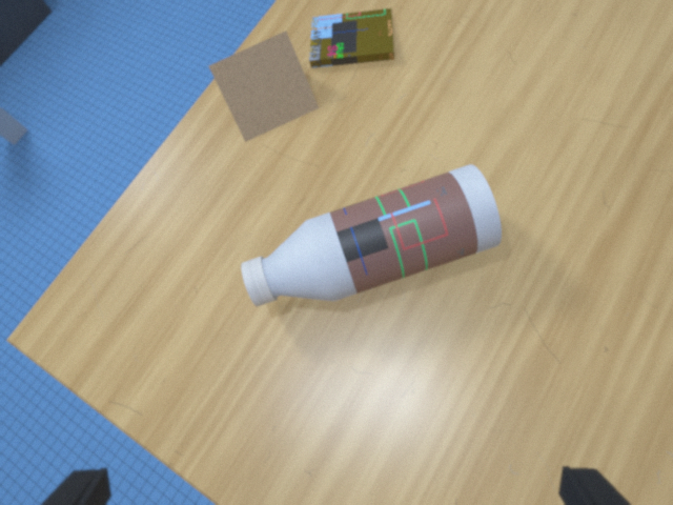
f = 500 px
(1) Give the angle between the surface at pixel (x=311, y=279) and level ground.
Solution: 50°
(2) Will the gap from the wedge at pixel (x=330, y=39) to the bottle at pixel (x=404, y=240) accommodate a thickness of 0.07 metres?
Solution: Yes
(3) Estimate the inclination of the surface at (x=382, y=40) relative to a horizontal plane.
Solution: 9°
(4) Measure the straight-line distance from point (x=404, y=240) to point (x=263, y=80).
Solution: 0.18 metres
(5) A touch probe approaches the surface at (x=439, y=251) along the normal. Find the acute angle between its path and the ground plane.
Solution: 26°
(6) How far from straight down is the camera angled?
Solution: 23°
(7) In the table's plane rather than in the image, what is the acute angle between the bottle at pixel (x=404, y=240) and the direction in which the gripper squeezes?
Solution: 17°
